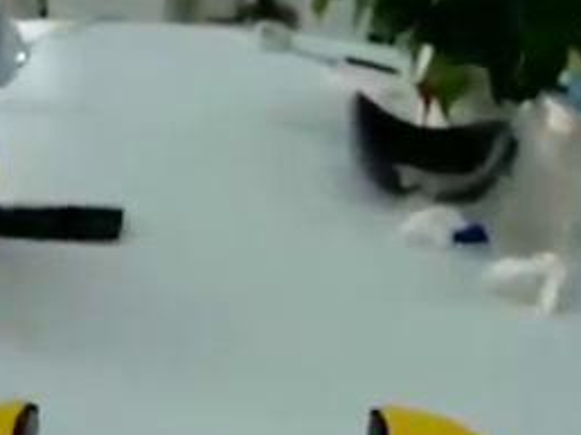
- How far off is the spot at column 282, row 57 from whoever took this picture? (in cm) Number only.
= 88.1
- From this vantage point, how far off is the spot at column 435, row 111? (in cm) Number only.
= 50.2
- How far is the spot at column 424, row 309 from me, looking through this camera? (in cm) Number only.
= 34.2
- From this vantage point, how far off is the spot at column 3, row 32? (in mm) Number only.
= 247
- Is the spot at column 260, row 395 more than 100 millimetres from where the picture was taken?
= yes
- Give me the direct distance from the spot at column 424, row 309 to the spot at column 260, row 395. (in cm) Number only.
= 14.4
